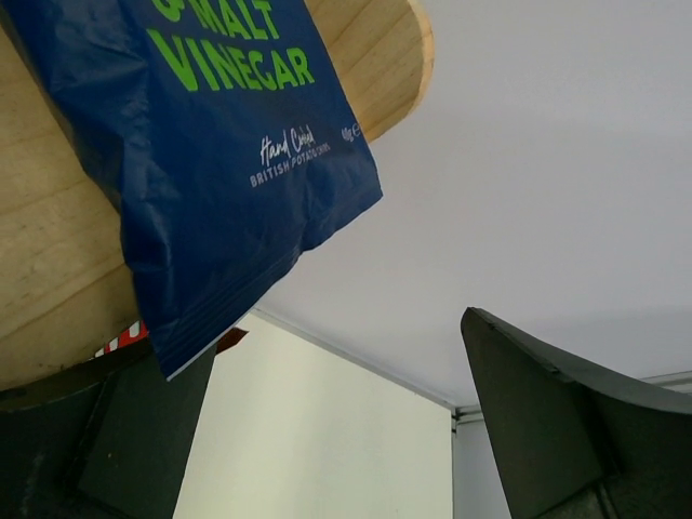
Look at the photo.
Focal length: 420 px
In the gripper's forward direction, the gap from the tips to the blue bag at (205, 112) measures one centimetre.
The TCP must translate sideways to align with the blue bag at (205, 112), by three centimetres left.
